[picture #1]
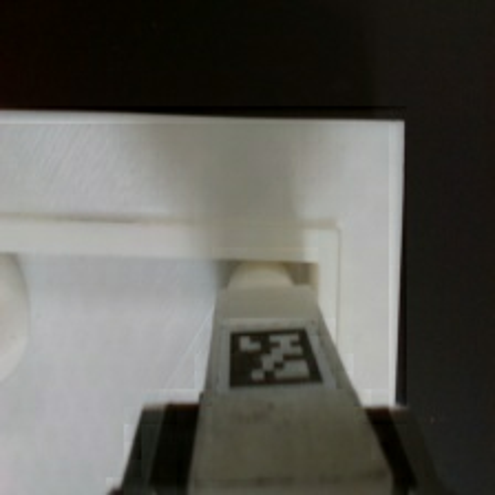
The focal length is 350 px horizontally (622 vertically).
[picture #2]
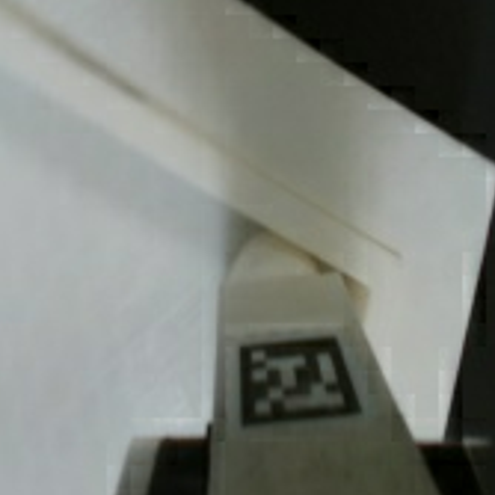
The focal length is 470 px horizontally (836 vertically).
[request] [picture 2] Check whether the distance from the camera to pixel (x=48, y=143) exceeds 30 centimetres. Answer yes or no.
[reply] No.
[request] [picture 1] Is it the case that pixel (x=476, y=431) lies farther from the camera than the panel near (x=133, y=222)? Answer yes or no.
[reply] Yes.
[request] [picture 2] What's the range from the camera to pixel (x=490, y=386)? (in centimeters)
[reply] 15
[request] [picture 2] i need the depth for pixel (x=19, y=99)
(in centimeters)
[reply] 14
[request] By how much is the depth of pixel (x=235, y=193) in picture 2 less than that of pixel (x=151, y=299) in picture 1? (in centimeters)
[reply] 3
